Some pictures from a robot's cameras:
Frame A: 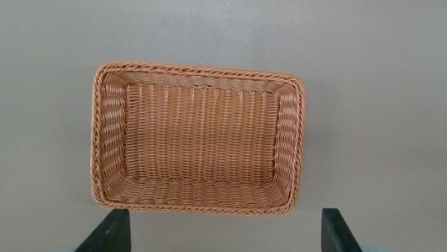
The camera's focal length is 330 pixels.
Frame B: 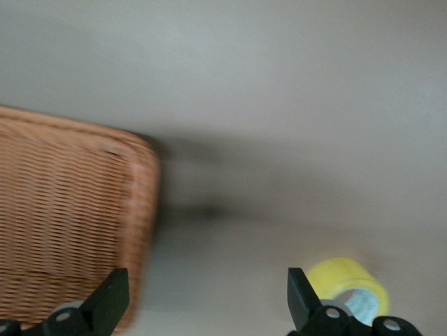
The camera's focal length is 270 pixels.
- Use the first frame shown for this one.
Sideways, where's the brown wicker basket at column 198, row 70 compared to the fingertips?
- Left by 0.069 meters.
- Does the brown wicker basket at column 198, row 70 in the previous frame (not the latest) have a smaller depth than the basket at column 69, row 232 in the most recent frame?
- No.
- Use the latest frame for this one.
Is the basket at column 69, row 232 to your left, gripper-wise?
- Yes.
